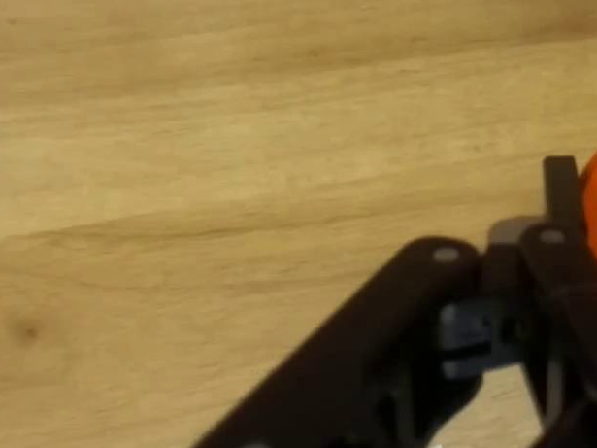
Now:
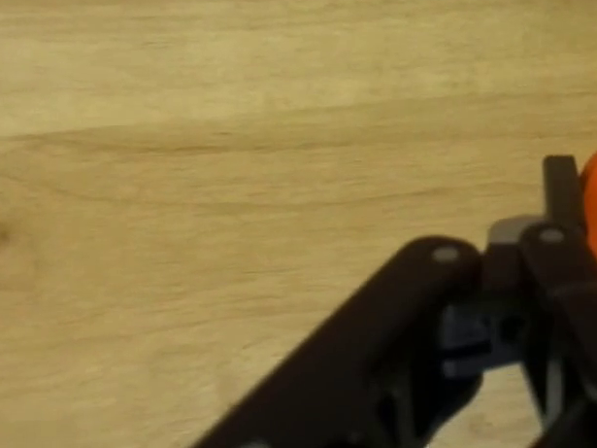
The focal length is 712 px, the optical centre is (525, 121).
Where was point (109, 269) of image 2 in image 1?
[142, 356]
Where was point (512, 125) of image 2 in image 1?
[536, 183]
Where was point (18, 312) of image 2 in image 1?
[53, 406]
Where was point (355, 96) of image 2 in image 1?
[378, 167]
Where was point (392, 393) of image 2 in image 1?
on the gripper
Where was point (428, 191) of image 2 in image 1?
hidden
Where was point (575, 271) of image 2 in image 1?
on the gripper
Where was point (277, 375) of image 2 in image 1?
on the gripper
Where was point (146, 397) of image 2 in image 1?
out of view
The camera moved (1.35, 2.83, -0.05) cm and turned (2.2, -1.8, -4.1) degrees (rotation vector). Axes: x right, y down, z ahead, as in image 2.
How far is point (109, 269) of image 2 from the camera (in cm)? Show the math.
Same point in image 1: (142, 356)
Lens distortion: small
Corrected for the turn = (142, 356) rotated by (-2.2, 1.8, 4.1) degrees = (149, 355)
Disparity in y = 355 - 269 = 86 px
Pixels from centre = 355 - 121 = 234 px
Depth = (focal length * move down - pixels from centre * move ahead) / disparity = (712 * 2.83 - 234 * (-0.05)) / 86 = (2014.96 - (-11.7)) / 86 = 2026.66 / 86 = 23.6 cm
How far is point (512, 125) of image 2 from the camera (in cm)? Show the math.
Same point in image 1: (536, 183)
Lens distortion: small
Corrected for the turn = (536, 183) rotated by (-2.2, 1.8, 4.1) degrees = (553, 212)
Disparity in y = 212 - 125 = 87 px
Pixels from centre = 212 - 121 = 91 px
Depth = (focal length * move down - pixels from centre * move ahead) / disparity = (712 * 2.83 - 91 * (-0.05)) / 87 = (2014.96 - (-4.55)) / 87 = 2019.51 / 87 = 23.2 cm
